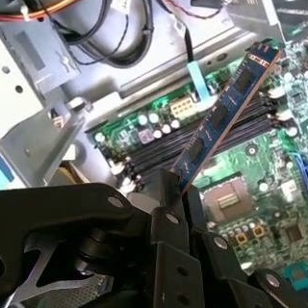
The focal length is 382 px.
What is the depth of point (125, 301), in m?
0.08
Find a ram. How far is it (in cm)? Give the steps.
Location: (228, 110)
Opposite edges: (180, 180), (271, 42)
Span in the image = sqrt((271 - 180)**2 + (180 - 42)**2) = 165 px
True span ~ 6.2 cm
Depth = focal length * true span / span in the image = 382 * 6.2 / 165 = 14.4 cm
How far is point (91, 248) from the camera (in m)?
0.10
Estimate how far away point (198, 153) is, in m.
0.15
